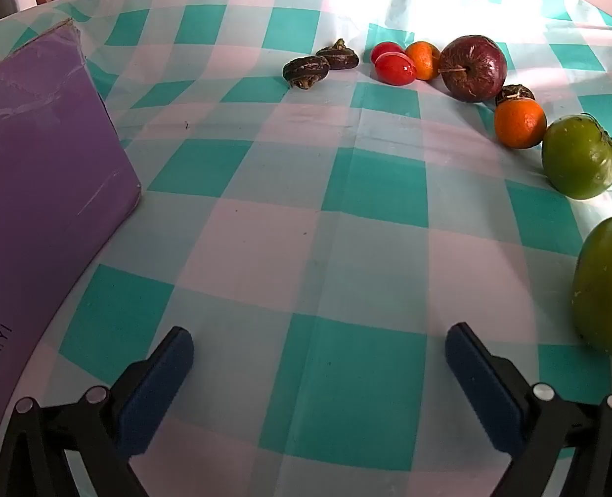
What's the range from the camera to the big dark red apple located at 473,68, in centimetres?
18.4

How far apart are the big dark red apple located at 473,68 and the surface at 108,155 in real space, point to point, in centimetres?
25.8

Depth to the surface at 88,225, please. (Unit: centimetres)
12.4

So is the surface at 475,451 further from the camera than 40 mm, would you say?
yes

